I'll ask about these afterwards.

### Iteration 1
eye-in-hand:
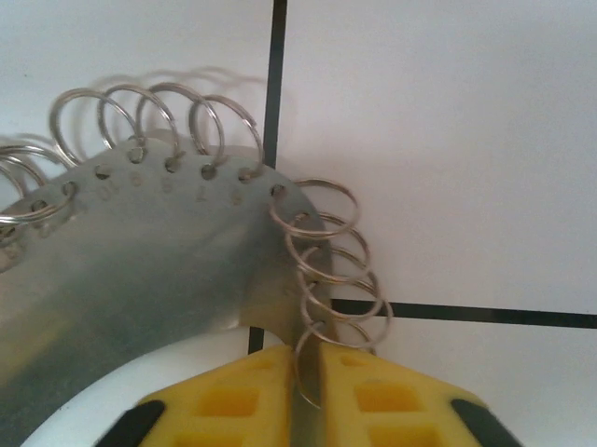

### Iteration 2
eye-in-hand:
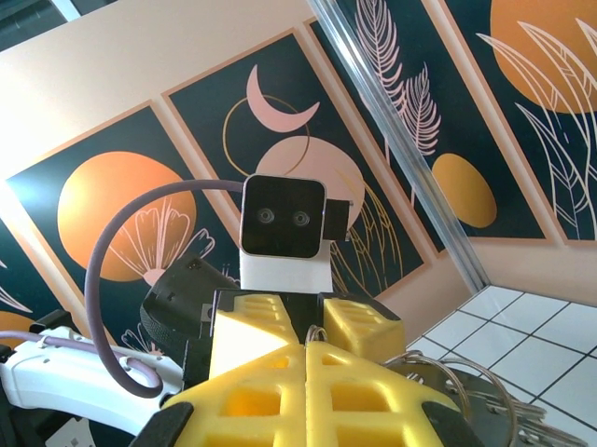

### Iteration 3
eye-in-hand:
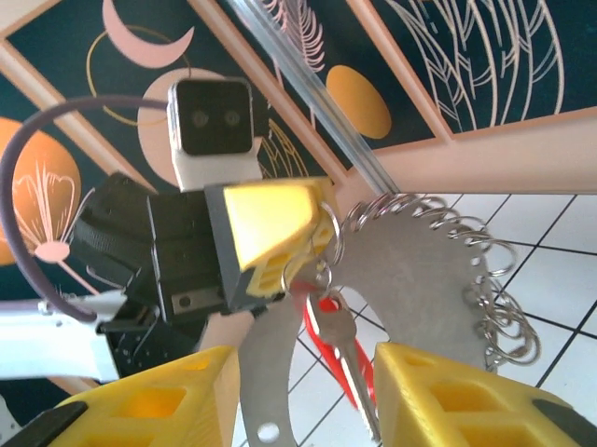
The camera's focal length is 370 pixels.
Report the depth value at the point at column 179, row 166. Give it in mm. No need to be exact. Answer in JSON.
{"value_mm": 200}
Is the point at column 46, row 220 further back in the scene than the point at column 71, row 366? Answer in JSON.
{"value": true}
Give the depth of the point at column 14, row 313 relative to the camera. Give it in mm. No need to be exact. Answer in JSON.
{"value_mm": 296}
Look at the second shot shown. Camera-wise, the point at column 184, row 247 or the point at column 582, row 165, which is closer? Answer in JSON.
{"value": "point at column 582, row 165"}
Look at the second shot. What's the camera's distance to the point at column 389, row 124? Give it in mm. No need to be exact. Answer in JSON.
{"value_mm": 836}
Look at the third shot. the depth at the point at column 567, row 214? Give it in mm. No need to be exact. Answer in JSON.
{"value_mm": 481}
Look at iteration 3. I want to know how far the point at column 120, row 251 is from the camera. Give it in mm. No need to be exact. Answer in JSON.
{"value_mm": 244}
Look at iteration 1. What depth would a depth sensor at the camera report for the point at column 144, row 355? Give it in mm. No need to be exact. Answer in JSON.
{"value_mm": 97}
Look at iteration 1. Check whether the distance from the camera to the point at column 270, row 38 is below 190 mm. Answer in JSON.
{"value": true}
